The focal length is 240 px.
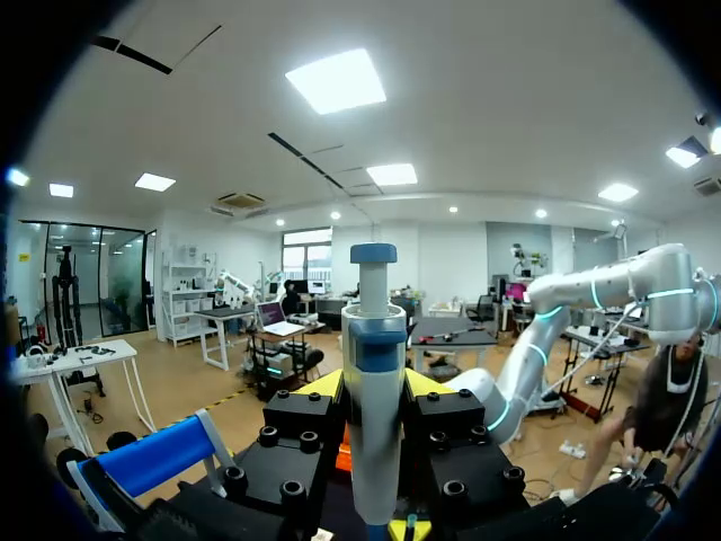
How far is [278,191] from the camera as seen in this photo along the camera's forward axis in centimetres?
344.7

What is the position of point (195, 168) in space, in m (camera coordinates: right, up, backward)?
(-2.241, 1.442, -2.164)

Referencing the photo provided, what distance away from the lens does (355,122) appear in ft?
6.039

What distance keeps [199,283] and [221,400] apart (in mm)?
3078

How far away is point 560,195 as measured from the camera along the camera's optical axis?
9.429ft

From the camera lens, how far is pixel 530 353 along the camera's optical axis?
461mm

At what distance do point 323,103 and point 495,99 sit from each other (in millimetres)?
1371

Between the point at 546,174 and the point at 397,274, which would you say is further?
the point at 397,274

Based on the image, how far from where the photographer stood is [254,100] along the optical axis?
4.374 feet

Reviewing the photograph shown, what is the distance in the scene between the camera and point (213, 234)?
4294mm

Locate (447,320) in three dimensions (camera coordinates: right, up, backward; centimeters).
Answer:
(83.2, -42.5, -252.4)

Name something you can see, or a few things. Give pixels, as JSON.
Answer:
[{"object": "pipette", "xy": [374, 339]}]

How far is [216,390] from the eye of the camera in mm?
2023

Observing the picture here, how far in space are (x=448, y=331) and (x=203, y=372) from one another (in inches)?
118.23

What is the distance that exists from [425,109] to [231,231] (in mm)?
4868

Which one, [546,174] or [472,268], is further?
[472,268]

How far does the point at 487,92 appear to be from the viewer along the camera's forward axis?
1.256 meters

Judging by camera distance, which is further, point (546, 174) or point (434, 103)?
point (546, 174)
